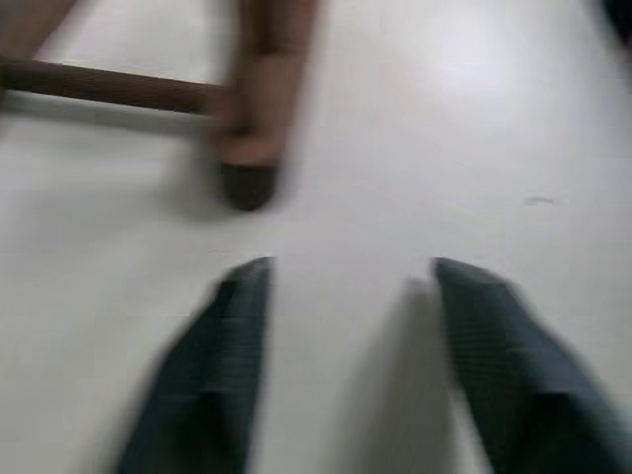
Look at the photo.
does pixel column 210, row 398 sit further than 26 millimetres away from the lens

yes

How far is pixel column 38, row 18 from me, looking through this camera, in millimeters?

~145 millimetres

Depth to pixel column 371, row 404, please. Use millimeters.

~92 millimetres

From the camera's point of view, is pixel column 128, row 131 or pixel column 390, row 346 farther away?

pixel column 128, row 131

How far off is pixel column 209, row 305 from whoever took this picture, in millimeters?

~76 millimetres

